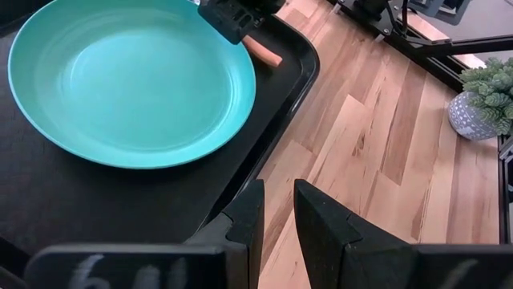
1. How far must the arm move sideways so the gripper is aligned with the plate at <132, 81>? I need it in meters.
From here, 0.164 m left.
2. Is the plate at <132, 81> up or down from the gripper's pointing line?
Move the gripper up.
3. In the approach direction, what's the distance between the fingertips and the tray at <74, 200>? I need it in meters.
0.118 m or so.
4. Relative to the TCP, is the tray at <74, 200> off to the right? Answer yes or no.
No.
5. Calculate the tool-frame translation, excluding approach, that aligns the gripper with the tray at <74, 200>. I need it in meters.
It's 0.188 m left and 0.077 m down in the gripper's frame.
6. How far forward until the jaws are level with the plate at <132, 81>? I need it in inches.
8.8 in forward.
